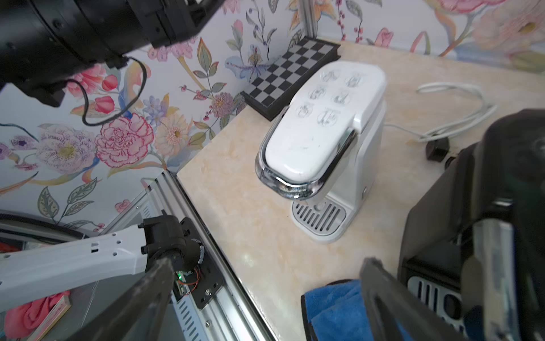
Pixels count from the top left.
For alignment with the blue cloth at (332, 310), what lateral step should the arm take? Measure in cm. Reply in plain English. Laterally, the blue cloth at (332, 310) lies away from the gripper tips by 9.7 centimeters right.
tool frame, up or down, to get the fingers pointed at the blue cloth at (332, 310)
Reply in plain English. In the gripper frame, the vertical direction toward the blue cloth at (332, 310) is down.
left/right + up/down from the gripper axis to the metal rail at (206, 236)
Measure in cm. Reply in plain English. The in-plane displacement from the gripper axis to the metal rail at (206, 236) amounts to 14.9 centimeters left and 27.0 centimeters down.
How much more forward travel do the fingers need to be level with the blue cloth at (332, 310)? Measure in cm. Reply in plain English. To be level with the blue cloth at (332, 310), the gripper must still advance 9.9 centimeters.
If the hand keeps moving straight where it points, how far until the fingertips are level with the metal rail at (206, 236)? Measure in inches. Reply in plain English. Measured along the approach axis, the fingertips are short of the metal rail at (206, 236) by 11.0 inches.
